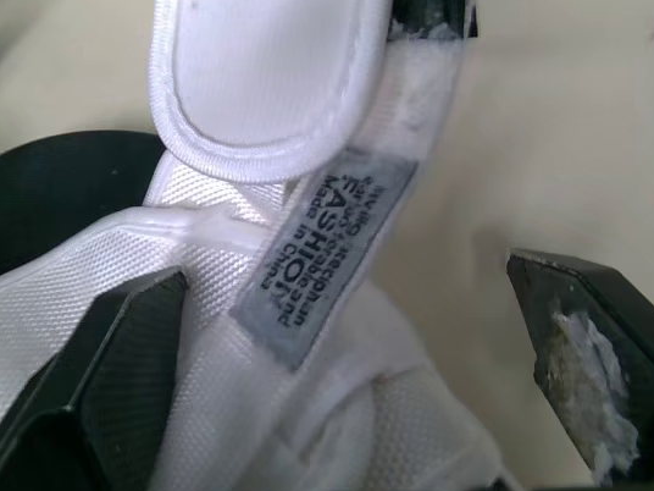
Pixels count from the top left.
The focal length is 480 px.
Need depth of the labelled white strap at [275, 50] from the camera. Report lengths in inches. 2.9 inches
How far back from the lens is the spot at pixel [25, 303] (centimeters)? 10.7 centimeters
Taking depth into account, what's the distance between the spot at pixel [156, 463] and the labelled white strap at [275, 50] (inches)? 2.7 inches
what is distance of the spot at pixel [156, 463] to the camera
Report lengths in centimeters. 7.5 centimeters
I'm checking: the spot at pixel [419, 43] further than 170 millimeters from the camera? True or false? false
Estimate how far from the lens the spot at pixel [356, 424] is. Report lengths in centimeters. 7.6 centimeters
